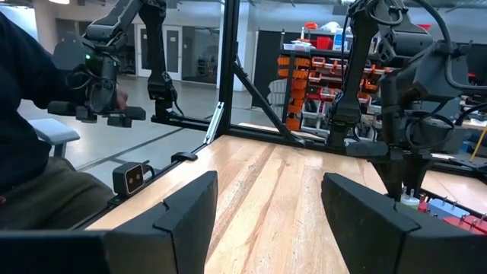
Question: what sideways move puts the gripper in line with the red plug block at pixel column 472, row 220? Reply in plain English.
Answer: The left/right displacement of the red plug block at pixel column 472, row 220 relative to the tool tip is 31.7 centimeters right.

Question: How far forward of the tool tip is the red plug block at pixel column 472, row 220, along the tool axis? Reply in plain English.
Answer: In the gripper's forward direction, the gap from the tips to the red plug block at pixel column 472, row 220 measures 19.1 centimeters.

